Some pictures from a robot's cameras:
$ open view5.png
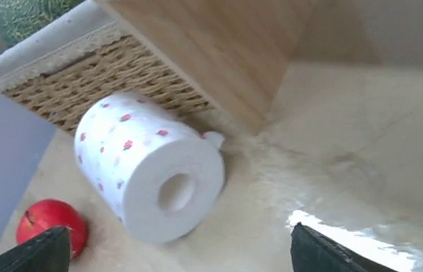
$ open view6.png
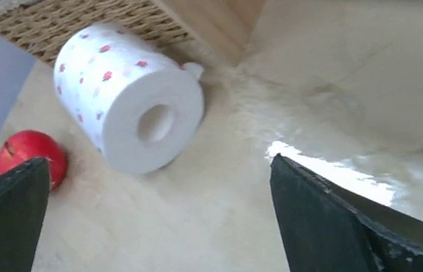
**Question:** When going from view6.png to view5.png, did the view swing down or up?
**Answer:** up

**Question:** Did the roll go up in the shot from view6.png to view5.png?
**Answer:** no

